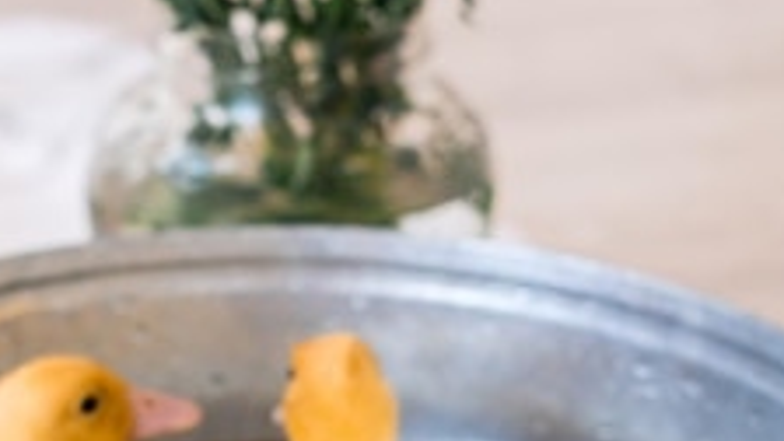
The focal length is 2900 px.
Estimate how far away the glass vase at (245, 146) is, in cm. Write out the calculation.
Opposite edges: (94, 149), (490, 146)
Physical span ≈ 19.5 cm
Apparent span = √((490 − 94)² + (149 − 146)²) = 396 px
Distance from the camera = focal length × physical span / apparent span = 2900 × 19.5 / 396 = 142.8 cm
